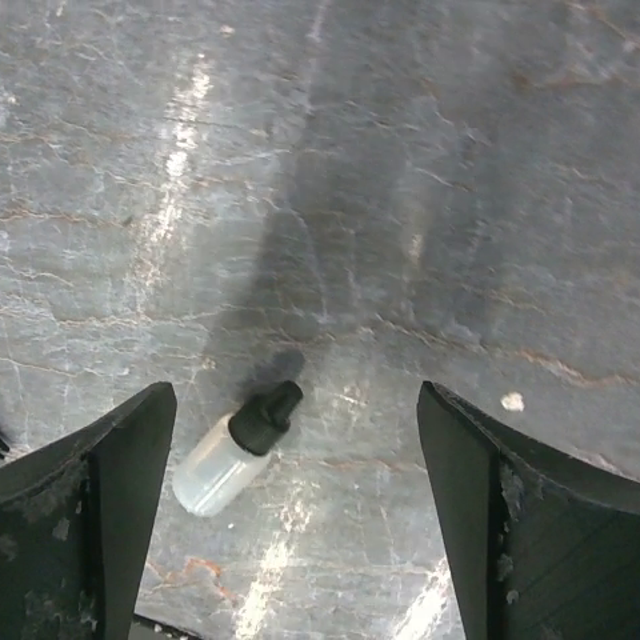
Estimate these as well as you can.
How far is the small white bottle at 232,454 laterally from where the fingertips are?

left by 2.1 centimeters

